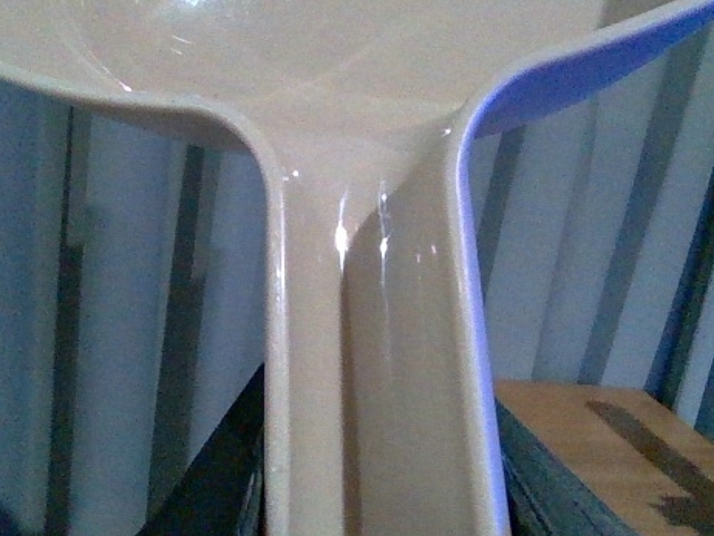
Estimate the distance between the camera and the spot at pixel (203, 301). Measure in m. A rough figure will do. 0.70
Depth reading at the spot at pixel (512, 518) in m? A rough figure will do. 0.08
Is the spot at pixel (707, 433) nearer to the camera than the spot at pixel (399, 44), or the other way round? spot at pixel (399, 44)
